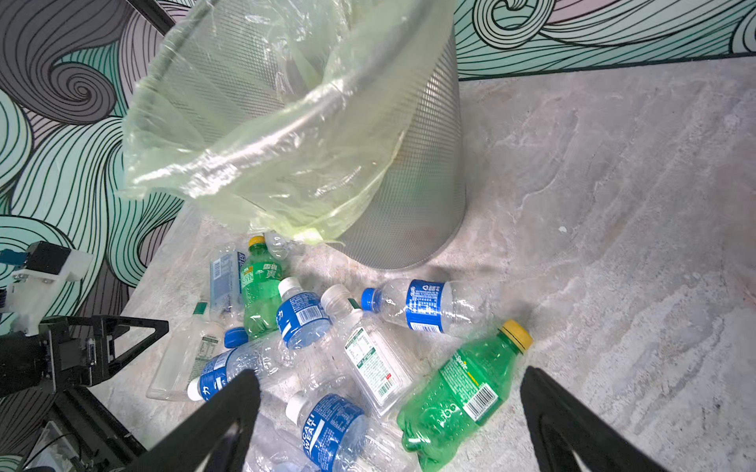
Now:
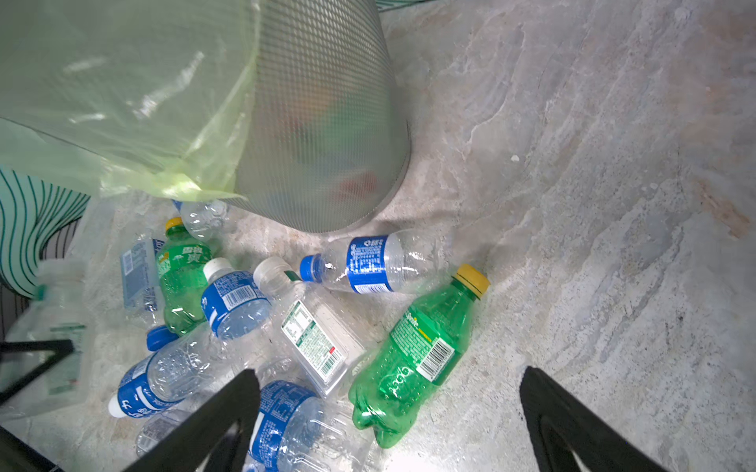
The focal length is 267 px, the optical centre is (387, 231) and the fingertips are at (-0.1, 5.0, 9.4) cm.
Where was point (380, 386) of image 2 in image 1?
[428, 417]
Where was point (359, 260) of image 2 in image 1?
[418, 302]
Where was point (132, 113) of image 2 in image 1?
[307, 196]
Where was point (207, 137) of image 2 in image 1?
[342, 209]
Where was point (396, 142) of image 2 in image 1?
[456, 202]
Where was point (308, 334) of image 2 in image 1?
[368, 358]
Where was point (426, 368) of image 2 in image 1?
[472, 409]
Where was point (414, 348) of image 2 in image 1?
[462, 388]
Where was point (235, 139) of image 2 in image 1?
[358, 210]
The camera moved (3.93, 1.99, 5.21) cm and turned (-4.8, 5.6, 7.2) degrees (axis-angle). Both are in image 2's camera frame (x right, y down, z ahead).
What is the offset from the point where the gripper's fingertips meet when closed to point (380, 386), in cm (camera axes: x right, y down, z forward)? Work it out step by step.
In image 1: (428, 417)
Lens distortion: small
With the camera's turn undone = (428, 417) rotated by (4.8, -5.6, -7.2) degrees = (420, 379)
Disparity in x = 420 − 380 = 40 px
Pixels from centre = 420 − 387 = 33 px
Depth = (focal length × move right − pixels from centre × move ahead) ÷ disparity = (267 × 3.93 − 33 × 5.21) ÷ 40 = (1049.31 − 171.93) ÷ 40 = 877.38 ÷ 40 = 21.9 cm
Right of the camera ≈ -0.6 cm
Down from the camera ≈ 11.9 cm
Offset = (right, down, depth) − fingertips = (-0.6, 11.9, 21.9) − (-0.1, 5.0, 9.4) = (-0.5, 6.9, 12.5) cm
If I closed now, would that point be between the fingertips? no
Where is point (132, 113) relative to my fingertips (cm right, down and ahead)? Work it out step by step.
In image 1: (307, 196)
Lens distortion: small
With the camera's turn undone = (307, 196) rotated by (4.8, -5.6, -7.2) degrees = (271, 184)
Disparity in x = 271 − 132 = 139 px
Pixels from centre = 271 − 387 = -116 px
Depth = (focal length × move right − pixels from centre × move ahead) ÷ disparity = (267 × 3.93 − (-116) × 5.21) ÷ 139 = (1049.31 − (-604.36)) ÷ 139 = 1653.67 ÷ 139 = 11.9 cm
Right of the camera ≈ -11.4 cm
Down from the camera ≈ -5.0 cm
Offset = (right, down, depth) − fingertips = (-11.4, -5.0, 11.9) − (-0.1, 5.0, 9.4) = (-11.3, -10.0, 2.5) cm
If I closed now, would that point be between the fingertips? no
